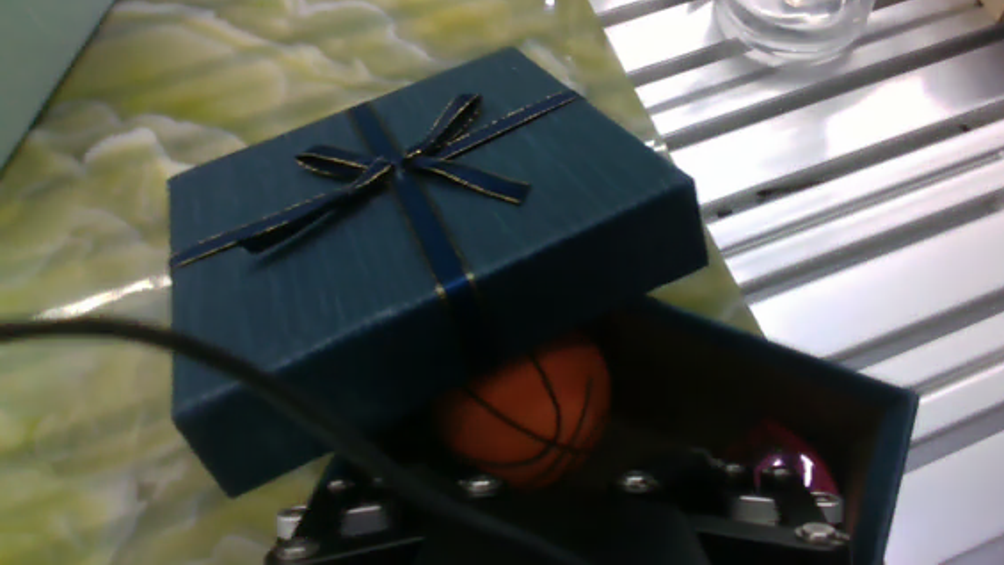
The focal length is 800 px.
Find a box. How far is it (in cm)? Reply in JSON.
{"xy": [326, 306], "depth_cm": 22.5}
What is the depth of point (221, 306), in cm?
23.6
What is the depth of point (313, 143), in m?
0.305
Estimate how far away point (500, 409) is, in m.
0.241
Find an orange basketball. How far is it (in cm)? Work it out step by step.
Location: (523, 420)
Edges: (463, 457), (610, 382)
Size in pixels = sqrt((610 - 463)^2 + (457 - 382)^2) = 165 px
True size: about 5.1 cm
Distance from the camera = focal length * true size / size in pixels = 800 * 5.1 / 165 = 24.7 cm
